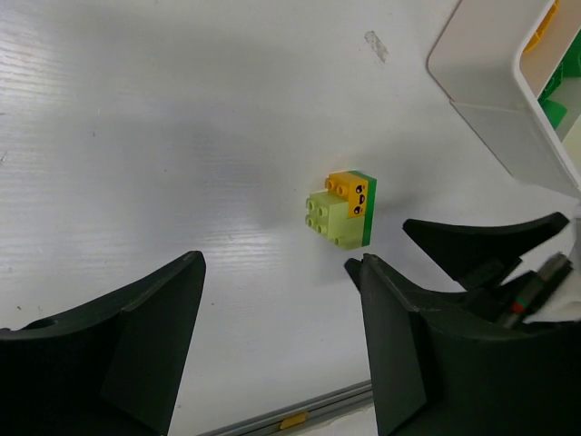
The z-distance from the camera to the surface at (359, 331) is 422 millimeters.
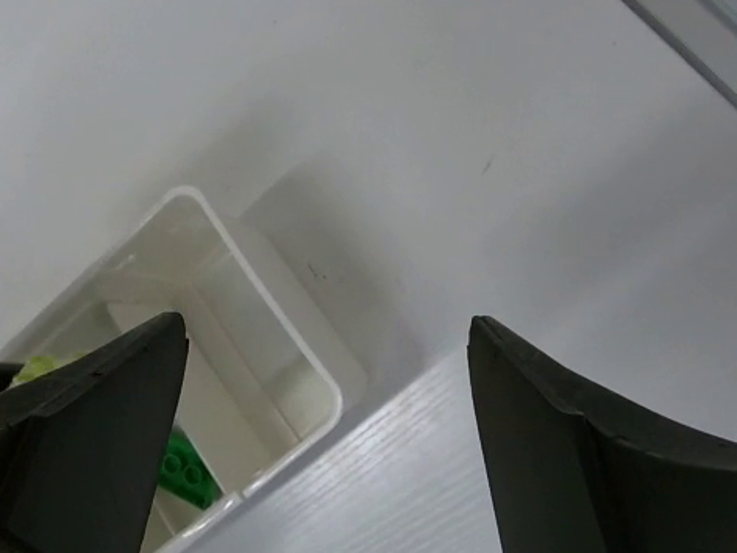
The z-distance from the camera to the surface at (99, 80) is 435 millimeters.
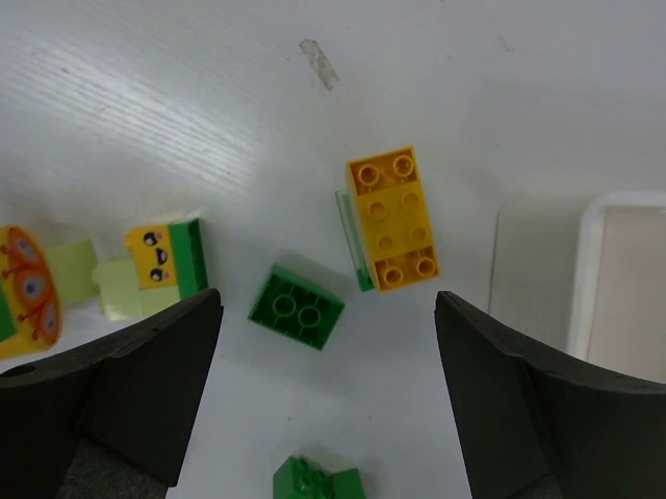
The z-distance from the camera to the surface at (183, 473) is 263 millimeters.
